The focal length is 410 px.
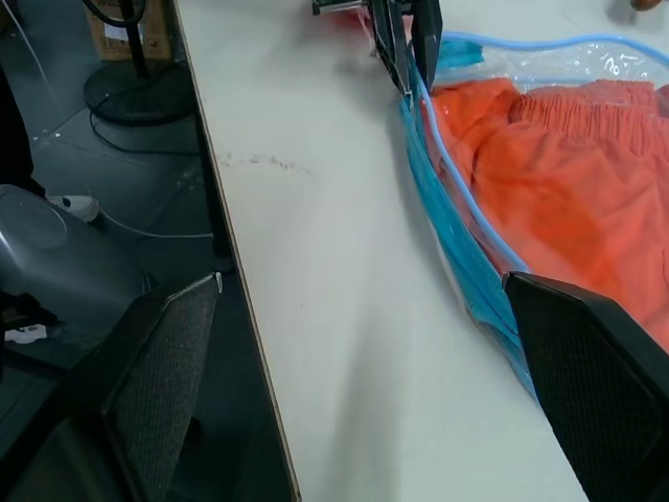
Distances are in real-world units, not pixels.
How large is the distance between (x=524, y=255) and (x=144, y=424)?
0.593 feet

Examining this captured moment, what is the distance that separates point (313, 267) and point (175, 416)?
13.2 centimetres

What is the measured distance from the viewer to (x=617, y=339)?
65 mm

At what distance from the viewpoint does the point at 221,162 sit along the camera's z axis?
0.243 metres

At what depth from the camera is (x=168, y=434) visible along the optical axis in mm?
70

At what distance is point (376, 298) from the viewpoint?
19.4cm

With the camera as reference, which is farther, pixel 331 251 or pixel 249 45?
pixel 249 45

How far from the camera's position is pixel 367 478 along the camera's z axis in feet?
0.483

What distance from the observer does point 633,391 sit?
0.060 meters

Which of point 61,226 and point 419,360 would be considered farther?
point 61,226

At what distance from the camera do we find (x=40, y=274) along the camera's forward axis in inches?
12.29

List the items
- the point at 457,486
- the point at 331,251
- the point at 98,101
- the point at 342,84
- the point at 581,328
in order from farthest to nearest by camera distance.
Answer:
the point at 98,101 > the point at 342,84 > the point at 331,251 > the point at 457,486 > the point at 581,328

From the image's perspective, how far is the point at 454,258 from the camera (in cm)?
20.4

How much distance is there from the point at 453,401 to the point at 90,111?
147.0 cm

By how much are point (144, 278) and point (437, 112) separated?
0.334 metres

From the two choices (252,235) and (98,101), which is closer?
(252,235)

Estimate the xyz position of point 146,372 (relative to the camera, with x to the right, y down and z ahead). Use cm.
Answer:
(-2.9, 1.9, 6.4)

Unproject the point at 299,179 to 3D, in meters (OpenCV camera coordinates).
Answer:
(-0.017, -0.041, 0.239)

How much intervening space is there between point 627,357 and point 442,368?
119 mm

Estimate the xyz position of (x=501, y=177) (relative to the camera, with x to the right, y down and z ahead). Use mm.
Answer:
(91, -39, 216)

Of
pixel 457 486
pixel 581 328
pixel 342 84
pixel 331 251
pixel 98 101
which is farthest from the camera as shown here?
pixel 98 101

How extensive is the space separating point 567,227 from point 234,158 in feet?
0.601

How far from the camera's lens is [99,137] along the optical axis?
123.4 centimetres
